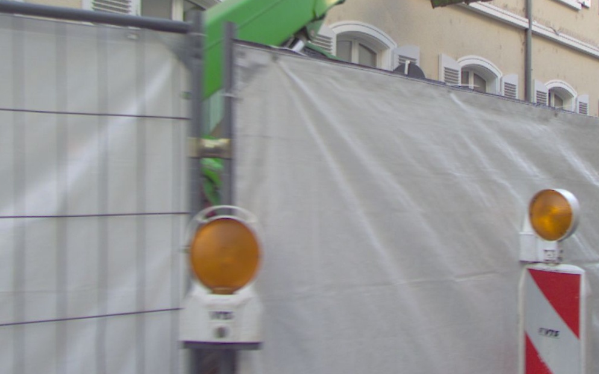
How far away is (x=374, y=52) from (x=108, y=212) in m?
0.89

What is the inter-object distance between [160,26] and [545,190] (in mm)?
1826

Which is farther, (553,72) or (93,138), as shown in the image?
(553,72)

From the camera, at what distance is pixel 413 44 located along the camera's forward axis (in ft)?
7.02

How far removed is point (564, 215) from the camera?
2.37 meters

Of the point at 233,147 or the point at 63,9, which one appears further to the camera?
the point at 233,147

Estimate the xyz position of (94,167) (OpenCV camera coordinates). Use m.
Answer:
(-0.54, -0.05, 1.61)

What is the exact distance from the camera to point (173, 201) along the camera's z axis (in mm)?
1744

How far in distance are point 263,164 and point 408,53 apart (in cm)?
68

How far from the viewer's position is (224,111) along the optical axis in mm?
1798

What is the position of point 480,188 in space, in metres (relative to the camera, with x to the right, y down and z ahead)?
(0.73, 0.00, 2.38)

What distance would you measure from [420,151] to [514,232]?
2.39 ft

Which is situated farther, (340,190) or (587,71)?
(587,71)

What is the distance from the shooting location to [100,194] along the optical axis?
157 centimetres

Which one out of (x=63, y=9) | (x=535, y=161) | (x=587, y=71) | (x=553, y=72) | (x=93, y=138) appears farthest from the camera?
(x=587, y=71)

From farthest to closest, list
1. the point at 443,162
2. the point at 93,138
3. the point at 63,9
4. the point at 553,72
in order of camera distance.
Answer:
1. the point at 553,72
2. the point at 443,162
3. the point at 93,138
4. the point at 63,9

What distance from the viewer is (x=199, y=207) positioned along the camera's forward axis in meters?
1.69

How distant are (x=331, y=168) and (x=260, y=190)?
0.22 meters

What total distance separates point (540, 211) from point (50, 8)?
6.52 ft

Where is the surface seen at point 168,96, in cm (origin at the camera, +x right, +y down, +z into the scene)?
(-35, -23, 164)

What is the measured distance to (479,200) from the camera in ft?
7.72

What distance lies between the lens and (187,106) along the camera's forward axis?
168 centimetres

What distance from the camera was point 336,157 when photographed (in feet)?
5.68
